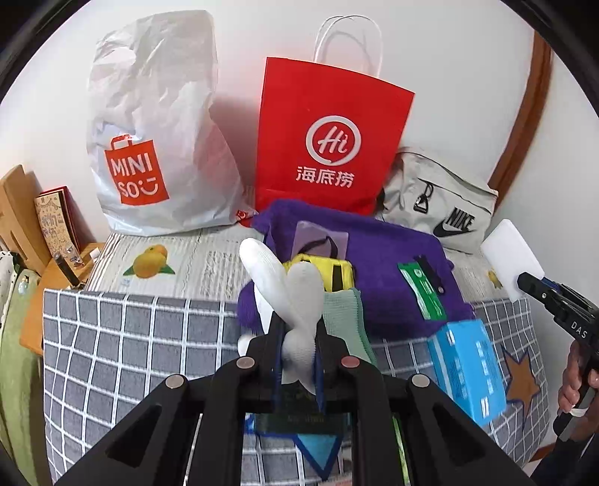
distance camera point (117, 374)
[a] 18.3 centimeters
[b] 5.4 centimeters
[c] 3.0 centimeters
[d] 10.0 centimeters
a
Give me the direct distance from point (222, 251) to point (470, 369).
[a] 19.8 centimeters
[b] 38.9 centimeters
b
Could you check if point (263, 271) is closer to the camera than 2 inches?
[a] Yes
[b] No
b
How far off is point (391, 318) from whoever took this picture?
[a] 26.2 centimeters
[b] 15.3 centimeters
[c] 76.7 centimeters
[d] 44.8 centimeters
a
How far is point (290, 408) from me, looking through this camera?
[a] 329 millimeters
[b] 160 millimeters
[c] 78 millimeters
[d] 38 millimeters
b
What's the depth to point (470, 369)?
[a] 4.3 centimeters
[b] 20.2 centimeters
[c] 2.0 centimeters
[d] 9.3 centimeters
b
